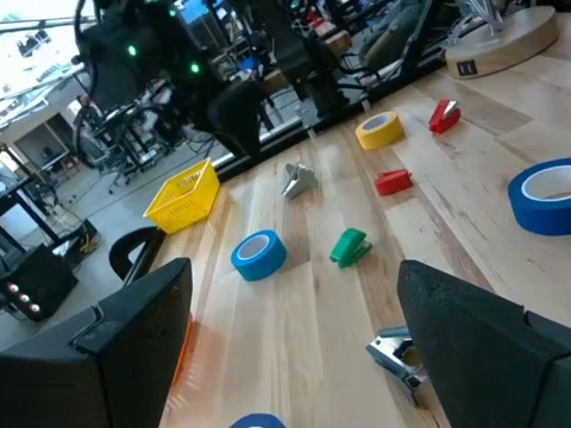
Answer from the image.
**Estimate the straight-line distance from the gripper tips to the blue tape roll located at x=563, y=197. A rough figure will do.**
Straight-line range from the fingertips to the blue tape roll located at x=563, y=197: 26 centimetres.

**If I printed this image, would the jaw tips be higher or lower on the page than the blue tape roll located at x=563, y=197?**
In the image, the jaw tips appear lower than the blue tape roll located at x=563, y=197.

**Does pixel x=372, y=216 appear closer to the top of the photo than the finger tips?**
Yes.

